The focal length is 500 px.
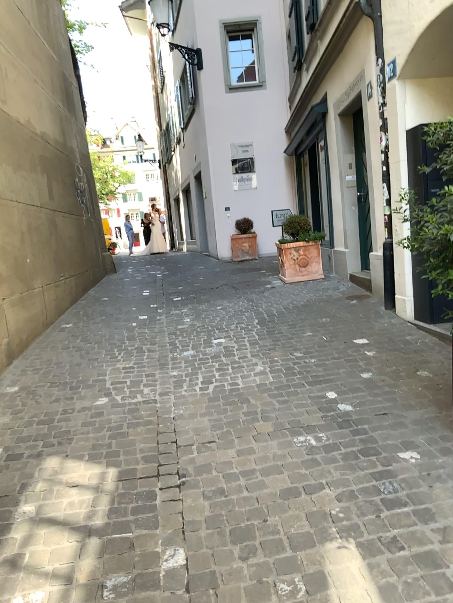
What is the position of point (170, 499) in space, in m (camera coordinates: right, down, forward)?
(-0.26, 0.92, 2.31)

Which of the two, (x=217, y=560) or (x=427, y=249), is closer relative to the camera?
(x=217, y=560)

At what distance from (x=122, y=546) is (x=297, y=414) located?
1.32m

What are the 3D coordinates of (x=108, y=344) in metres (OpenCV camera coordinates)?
(-1.14, 0.42, 4.83)

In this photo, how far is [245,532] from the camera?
2.04m

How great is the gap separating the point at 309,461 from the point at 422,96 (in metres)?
3.47

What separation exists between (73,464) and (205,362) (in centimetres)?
159

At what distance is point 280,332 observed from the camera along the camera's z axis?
468 centimetres

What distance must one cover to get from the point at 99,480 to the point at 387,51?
4170 mm

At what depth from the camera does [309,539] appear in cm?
195

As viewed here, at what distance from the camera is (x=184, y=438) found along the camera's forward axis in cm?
286

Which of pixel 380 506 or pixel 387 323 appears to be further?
pixel 387 323

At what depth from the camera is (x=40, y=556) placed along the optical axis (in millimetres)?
1984

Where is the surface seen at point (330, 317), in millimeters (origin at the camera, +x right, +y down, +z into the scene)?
(1019, 181, 4984)

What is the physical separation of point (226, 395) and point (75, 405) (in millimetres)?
1027

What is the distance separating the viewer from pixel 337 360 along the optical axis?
12.5ft

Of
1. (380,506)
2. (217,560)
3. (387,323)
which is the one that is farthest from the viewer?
(387,323)

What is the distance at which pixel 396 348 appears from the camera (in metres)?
3.91

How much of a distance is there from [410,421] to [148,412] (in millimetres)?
1588

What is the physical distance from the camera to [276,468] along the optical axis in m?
2.45

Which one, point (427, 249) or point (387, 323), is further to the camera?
point (387, 323)

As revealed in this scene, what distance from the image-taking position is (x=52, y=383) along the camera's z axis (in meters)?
3.83

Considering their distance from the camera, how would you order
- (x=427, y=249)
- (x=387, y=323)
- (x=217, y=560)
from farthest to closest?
(x=387, y=323) > (x=427, y=249) > (x=217, y=560)
